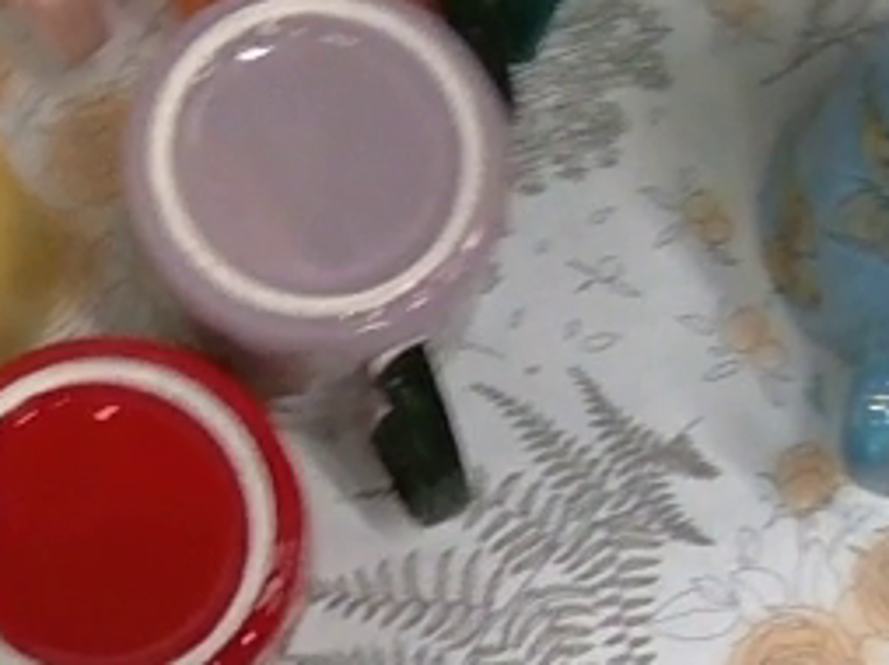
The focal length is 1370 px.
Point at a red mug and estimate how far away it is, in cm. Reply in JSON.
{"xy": [110, 516], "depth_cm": 27.7}
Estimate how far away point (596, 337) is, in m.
0.375
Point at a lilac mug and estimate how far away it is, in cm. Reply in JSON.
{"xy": [320, 141], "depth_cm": 28.7}
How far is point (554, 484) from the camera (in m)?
0.371
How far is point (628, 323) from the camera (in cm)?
37.6
